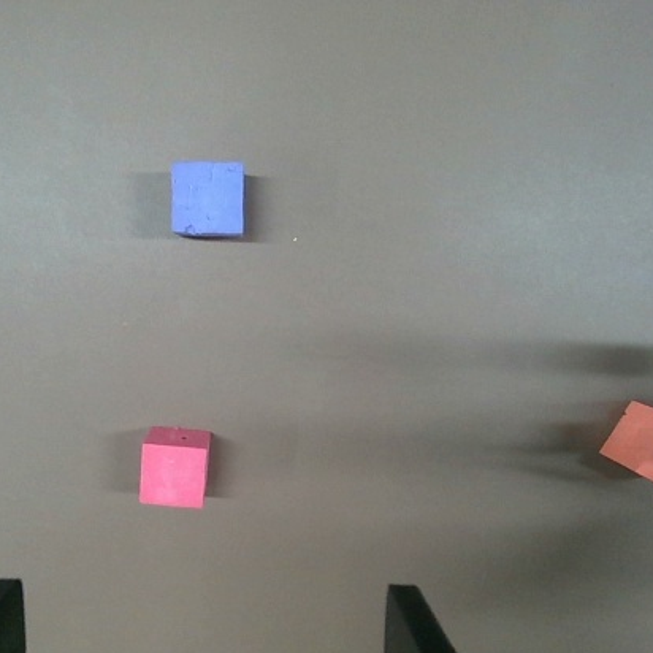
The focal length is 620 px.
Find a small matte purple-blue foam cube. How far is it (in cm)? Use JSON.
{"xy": [205, 186], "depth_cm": 51.9}
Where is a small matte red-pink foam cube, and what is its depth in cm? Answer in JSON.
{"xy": [173, 452], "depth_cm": 56.8}
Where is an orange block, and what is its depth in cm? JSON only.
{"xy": [649, 442], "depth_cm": 57.5}
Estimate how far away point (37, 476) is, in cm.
62.9
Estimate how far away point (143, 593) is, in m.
0.655
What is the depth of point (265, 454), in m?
0.626
